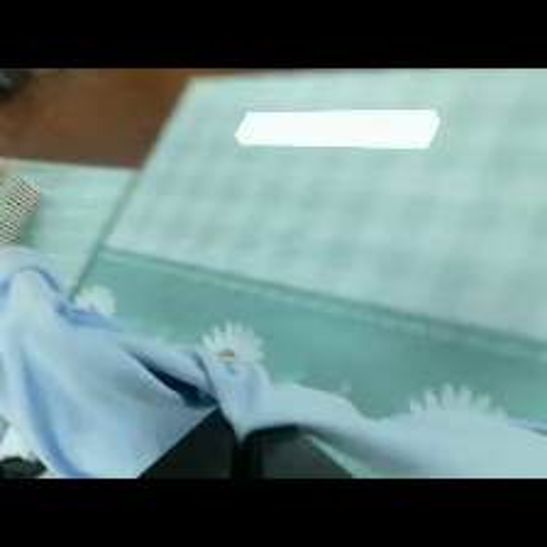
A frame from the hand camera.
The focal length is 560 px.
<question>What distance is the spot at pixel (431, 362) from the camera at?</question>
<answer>Approximately 60.9cm.</answer>
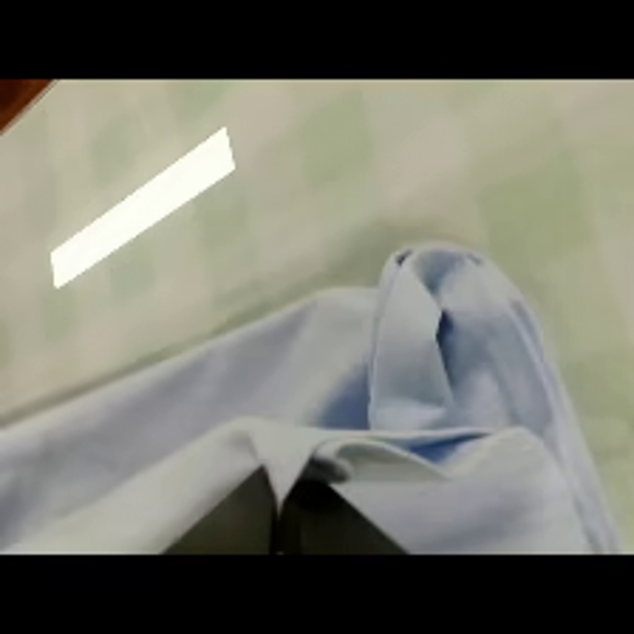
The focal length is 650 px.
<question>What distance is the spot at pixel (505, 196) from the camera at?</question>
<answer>Approximately 27.0cm.</answer>
